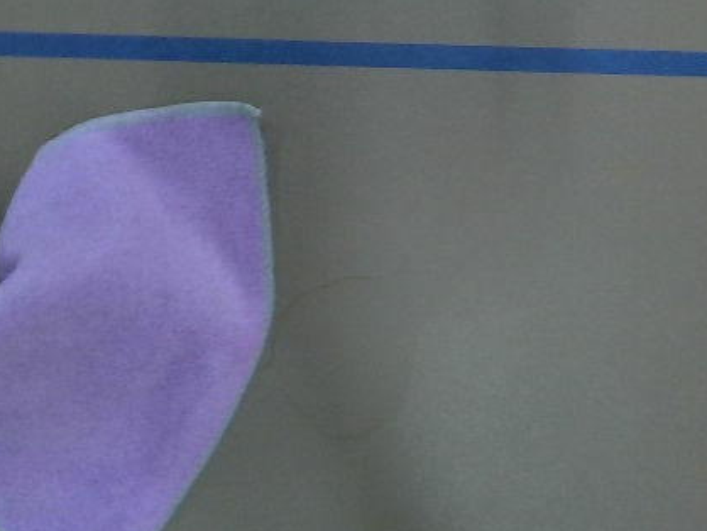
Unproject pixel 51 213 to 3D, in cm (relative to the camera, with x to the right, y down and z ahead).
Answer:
(-11.9, -2.1, 31.1)

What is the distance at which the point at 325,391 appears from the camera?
0.34m

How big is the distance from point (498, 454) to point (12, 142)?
0.24 meters

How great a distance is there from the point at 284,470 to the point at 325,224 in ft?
0.36

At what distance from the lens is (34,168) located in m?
0.32

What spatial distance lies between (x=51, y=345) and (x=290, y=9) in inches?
6.42

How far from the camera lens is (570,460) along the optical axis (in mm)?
337

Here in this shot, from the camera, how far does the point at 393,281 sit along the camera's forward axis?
331mm

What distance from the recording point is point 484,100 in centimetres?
31.8

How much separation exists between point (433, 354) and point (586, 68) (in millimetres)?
135

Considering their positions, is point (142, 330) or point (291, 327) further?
point (291, 327)

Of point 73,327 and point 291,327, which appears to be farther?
point 291,327

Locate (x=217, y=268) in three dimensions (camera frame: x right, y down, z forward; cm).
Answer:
(-5.7, 0.1, 32.7)

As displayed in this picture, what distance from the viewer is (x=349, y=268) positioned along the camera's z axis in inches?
13.03

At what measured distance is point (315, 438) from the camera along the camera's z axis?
1.122 feet

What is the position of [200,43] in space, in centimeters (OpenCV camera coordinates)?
(-6.3, -9.2, 32.1)

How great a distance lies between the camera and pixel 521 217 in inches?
12.76

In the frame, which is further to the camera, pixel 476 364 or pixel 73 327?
pixel 476 364

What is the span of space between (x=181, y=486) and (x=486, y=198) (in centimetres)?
17.7

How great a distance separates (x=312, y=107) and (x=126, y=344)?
0.12 metres

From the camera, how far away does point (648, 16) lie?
0.31 metres
